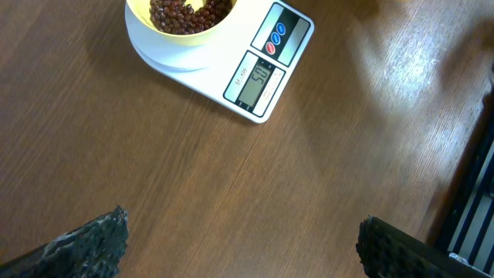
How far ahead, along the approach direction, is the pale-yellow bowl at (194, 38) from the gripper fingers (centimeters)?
The approach depth from the fingertips to the pale-yellow bowl at (194, 38) is about 21.2 cm.
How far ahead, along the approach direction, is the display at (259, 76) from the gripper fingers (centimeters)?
The approach depth from the fingertips to the display at (259, 76) is about 24.1 cm.
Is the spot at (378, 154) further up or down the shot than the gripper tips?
The spot at (378, 154) is further up in the shot.
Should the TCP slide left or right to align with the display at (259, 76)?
In this image, the display at (259, 76) sits on the gripper's right.
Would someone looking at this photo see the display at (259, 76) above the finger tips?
Yes.
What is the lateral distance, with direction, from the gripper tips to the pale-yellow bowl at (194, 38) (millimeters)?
Measured sideways from the fingers, the position of the pale-yellow bowl at (194, 38) is 55 mm to the left.
